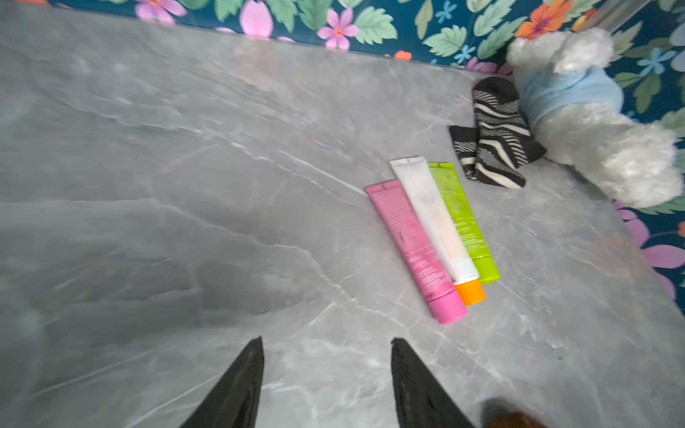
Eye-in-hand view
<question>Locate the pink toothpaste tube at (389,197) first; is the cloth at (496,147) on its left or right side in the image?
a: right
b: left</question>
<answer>a</answer>
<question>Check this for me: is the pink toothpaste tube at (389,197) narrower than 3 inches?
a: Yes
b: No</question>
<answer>a</answer>
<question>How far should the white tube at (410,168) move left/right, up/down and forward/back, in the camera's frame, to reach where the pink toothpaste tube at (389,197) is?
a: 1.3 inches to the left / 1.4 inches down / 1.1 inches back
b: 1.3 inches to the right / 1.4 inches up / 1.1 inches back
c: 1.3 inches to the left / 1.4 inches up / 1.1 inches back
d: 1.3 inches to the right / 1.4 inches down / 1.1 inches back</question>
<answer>a</answer>
